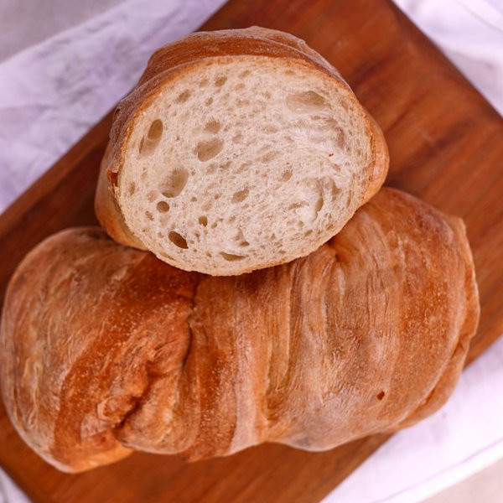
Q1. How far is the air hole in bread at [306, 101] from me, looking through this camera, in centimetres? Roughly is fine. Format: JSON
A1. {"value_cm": 37}

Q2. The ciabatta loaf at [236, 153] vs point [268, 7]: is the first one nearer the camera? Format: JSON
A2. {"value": true}

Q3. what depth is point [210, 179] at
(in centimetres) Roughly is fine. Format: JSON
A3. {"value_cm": 37}

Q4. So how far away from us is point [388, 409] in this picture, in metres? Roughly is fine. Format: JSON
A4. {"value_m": 0.41}

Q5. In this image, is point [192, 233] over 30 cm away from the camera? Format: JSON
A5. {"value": true}

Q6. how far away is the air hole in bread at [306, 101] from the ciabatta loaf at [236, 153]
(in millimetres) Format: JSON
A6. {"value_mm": 33}

